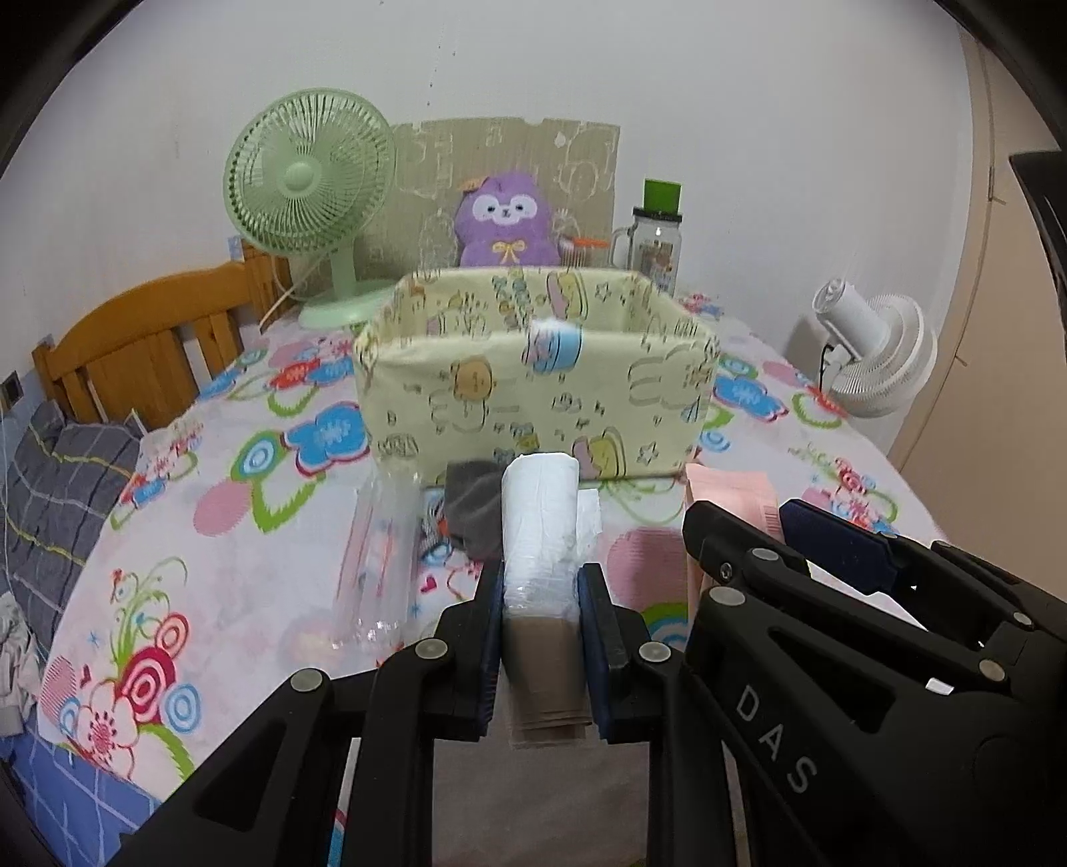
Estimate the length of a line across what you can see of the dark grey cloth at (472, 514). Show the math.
Real size: about 5.2 cm
Edges: (472, 559), (474, 460)
Size in pixels = sqrt((474 - 472)^2 + (559 - 460)^2) = 99 px
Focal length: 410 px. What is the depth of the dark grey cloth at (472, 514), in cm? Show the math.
Depth = focal length * real size / size in pixels = 410 * 5.2 / 99 = 21.5 cm
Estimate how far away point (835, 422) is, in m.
0.332
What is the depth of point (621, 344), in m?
0.193
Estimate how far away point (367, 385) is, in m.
0.189
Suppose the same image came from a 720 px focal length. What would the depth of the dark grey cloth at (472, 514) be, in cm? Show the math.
Depth = focal length * real size / size in pixels = 720 * 5.2 / 99 = 37.8 cm
